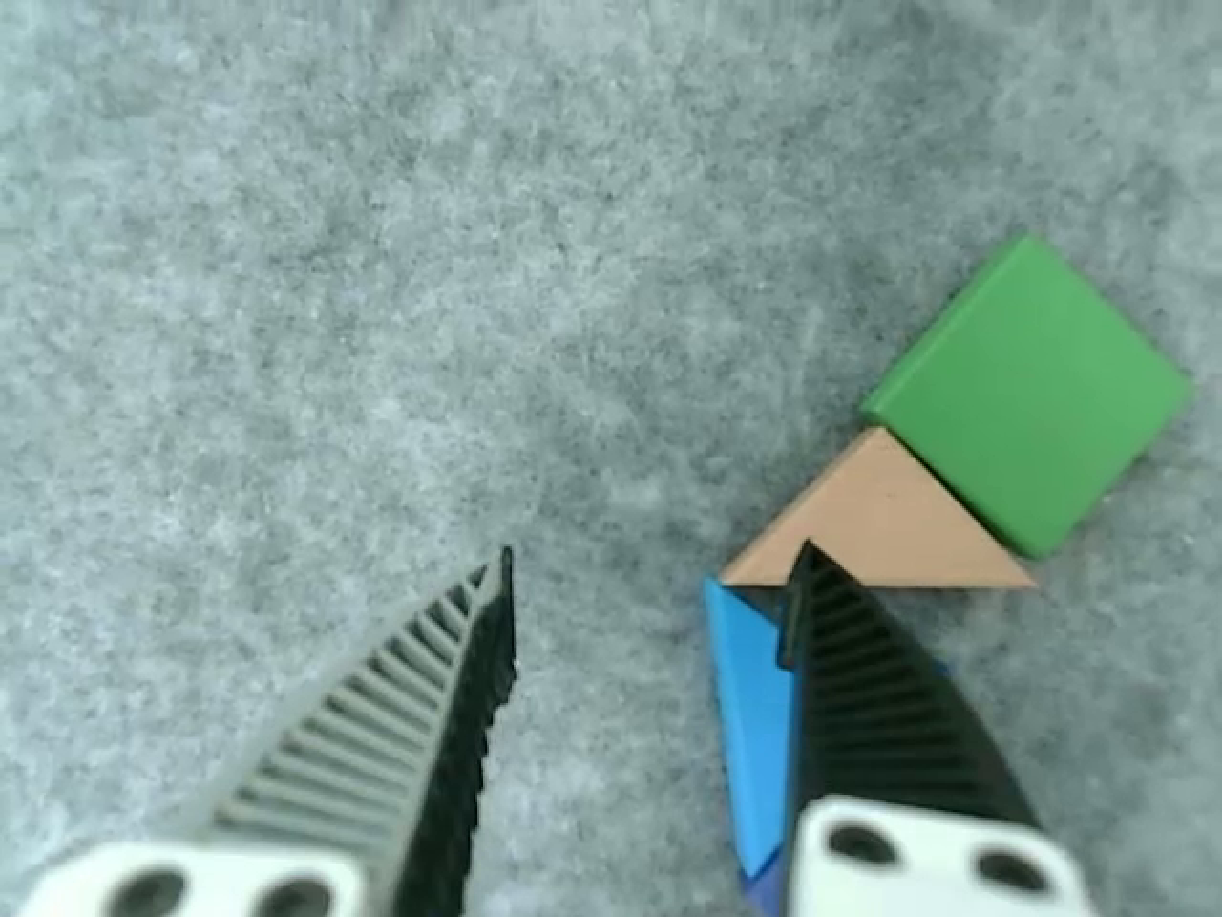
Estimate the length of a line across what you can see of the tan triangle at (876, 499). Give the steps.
Actual size ≈ 2.4 cm
Edge pixels: (876, 428), (876, 585)
Size in the image = 585 − 428 = 157 px
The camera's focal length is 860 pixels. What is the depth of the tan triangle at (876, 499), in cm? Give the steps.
Distance from the camera = focal length × actual size ÷ size in the image = 860 × 2.4 ÷ 157 = 13.1 cm
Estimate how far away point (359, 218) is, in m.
0.137
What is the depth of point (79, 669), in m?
0.142
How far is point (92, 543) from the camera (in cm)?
14.0
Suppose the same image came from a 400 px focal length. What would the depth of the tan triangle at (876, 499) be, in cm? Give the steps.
Distance from the camera = focal length × actual size ÷ size in the image = 400 × 2.4 ÷ 157 = 6.1 cm
